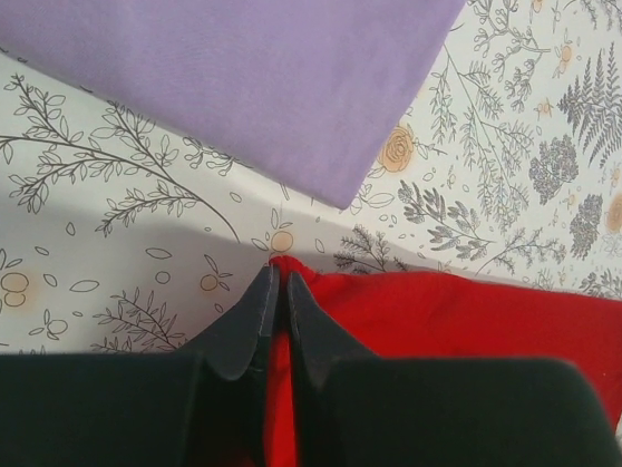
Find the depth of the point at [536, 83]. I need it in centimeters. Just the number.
32.0

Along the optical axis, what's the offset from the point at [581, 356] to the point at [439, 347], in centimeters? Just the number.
-14.2

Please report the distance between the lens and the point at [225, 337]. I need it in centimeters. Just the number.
8.6

